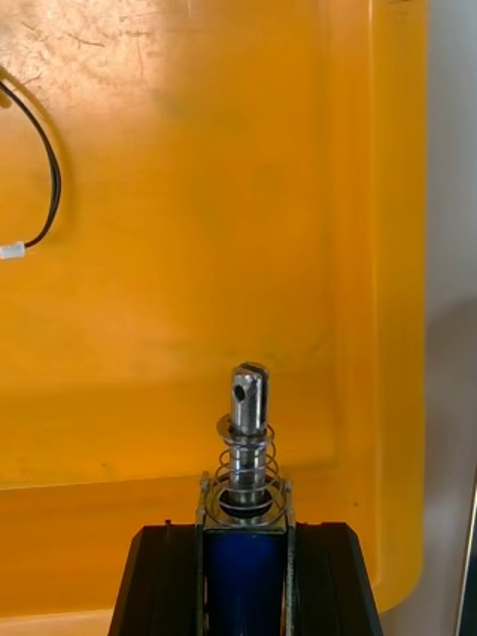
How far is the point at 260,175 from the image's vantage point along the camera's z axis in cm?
22.3

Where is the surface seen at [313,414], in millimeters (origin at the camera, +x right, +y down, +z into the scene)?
(34, 43, 270)

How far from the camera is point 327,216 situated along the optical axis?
0.752 ft

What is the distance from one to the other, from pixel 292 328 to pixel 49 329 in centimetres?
10.4

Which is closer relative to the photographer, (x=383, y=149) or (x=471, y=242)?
(x=383, y=149)

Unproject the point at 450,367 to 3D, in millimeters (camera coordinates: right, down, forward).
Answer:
(95, 22, 261)

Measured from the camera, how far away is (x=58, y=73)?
0.21 metres

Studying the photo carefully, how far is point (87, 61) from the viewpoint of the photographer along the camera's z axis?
0.676ft

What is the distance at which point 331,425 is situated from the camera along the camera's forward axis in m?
0.27

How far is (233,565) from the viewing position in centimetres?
9.7

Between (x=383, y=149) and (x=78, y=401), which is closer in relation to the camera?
(x=383, y=149)

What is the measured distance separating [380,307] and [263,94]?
93 mm

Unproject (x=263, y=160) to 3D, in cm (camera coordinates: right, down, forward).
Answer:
(0.9, -6.1, 22.1)

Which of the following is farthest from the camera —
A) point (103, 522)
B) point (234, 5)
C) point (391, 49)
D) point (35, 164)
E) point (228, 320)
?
point (103, 522)

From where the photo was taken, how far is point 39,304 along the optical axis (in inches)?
9.72

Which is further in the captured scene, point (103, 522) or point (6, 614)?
point (103, 522)

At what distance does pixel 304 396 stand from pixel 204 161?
4.46 inches

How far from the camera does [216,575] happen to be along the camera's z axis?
0.10 meters

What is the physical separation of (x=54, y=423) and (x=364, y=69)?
0.20 meters

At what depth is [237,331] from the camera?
25.2 centimetres

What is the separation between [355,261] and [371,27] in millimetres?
75

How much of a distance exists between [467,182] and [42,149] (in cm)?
16.6

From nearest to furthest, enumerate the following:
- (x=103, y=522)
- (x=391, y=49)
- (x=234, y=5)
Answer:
(x=391, y=49), (x=234, y=5), (x=103, y=522)
